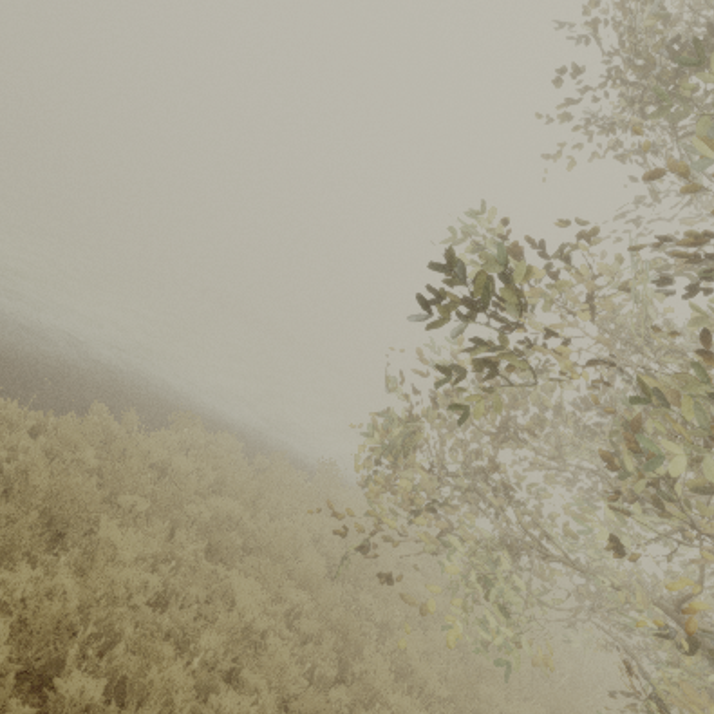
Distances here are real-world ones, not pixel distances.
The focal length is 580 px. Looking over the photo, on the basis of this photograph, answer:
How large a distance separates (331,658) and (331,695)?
90cm

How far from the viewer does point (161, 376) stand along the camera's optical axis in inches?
668

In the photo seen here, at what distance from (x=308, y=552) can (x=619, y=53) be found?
28.0ft

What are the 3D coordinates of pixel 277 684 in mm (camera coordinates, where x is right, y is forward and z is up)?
(-862, 6292, -3266)

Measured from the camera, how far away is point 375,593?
34.5 feet

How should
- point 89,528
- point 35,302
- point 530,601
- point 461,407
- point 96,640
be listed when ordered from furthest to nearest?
point 35,302, point 530,601, point 89,528, point 96,640, point 461,407

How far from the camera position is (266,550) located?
934 cm

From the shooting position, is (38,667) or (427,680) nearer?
(38,667)

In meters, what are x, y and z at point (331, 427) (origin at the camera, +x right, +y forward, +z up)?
(-1.40, 28.67, -3.25)

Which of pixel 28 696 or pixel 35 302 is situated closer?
pixel 28 696

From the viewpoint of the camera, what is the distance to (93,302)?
22.0 metres

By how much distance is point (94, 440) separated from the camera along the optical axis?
888 cm

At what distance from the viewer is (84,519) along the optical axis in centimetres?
712

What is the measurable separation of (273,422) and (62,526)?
14308mm

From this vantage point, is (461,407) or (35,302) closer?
(461,407)

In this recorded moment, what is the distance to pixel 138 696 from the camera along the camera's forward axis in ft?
17.0

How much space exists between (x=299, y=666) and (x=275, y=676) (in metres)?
1.19

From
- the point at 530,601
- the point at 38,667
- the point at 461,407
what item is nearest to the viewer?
the point at 461,407

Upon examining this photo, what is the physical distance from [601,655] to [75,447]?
13.1 m

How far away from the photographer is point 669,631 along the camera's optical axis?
530cm

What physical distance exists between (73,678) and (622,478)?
4547 millimetres

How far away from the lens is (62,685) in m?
4.62

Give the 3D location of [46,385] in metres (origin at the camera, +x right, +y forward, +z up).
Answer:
(-6.06, 10.70, -0.56)
